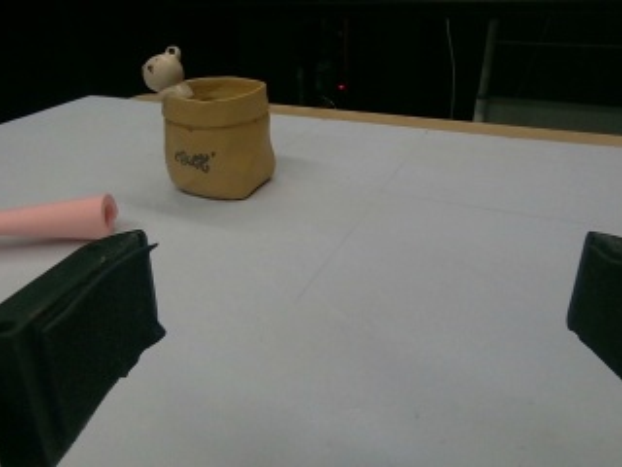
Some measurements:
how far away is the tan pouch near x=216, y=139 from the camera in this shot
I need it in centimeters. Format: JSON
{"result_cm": 29.4}
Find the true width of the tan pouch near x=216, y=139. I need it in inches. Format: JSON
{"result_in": 3.0}
